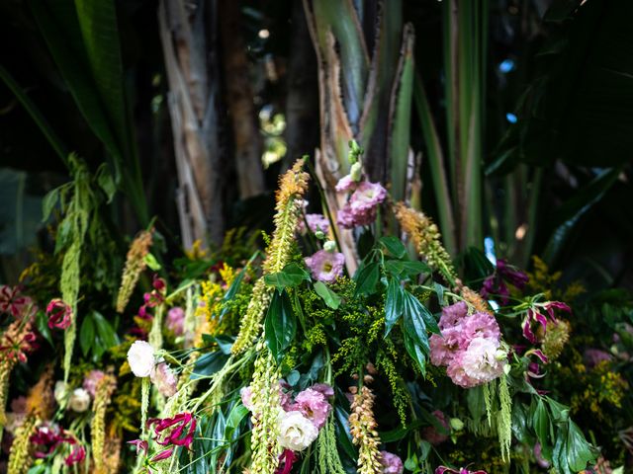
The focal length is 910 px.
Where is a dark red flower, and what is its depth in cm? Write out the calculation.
Pixel: (174, 430)
Endpoints: (148, 426), (195, 430)
Apparent span = sqrt((195 - 148)^2 + (430 - 426)^2) = 47 px
Real span ≈ 5.7 cm
Distance = focal length * real span / apparent span = 910 * 5.7 / 47 = 110.4 cm
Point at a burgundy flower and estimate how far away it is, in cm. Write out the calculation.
Pixel: (501, 281)
Endpoints: (482, 295), (519, 271)
Apparent span = sqrt((519 - 482)^2 + (295 - 271)^2) = 44 px
Real span ≈ 6.6 cm
Distance = focal length * real span / apparent span = 910 * 6.6 / 44 = 136.5 cm
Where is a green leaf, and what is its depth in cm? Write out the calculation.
Pixel: (280, 324)
Endpoints: (277, 360), (282, 291)
Apparent span = sqrt((282 - 277)^2 + (360 - 291)^2) = 69 px
Real span ≈ 8.4 cm
Distance = focal length * real span / apparent span = 910 * 8.4 / 69 = 110.8 cm
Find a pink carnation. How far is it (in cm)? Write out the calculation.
Pixel: (481, 362)
Endpoints: (474, 386), (488, 339)
Apparent span = sqrt((488 - 474)^2 + (386 - 339)^2) = 49 px
Real span ≈ 6.0 cm
Distance = focal length * real span / apparent span = 910 * 6.0 / 49 = 111.4 cm
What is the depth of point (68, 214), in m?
1.438
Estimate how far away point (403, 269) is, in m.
1.153
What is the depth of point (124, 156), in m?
1.563
